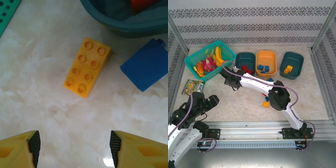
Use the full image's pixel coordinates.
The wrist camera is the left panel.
1. In this picture, how far from the camera is the yellow lego at (88, 66) in inches? No need to be exact.
6 inches
2. Does the gap between the lens and the blue lego at (149, 64) exceed 2 inches? Reply YES or NO.
YES
3. Could you estimate how far pixel (60, 110) is from the camera in inches? No need to be exact.
7 inches
4. Camera distance of pixel (50, 30) in inches? No need to be exact.
7 inches
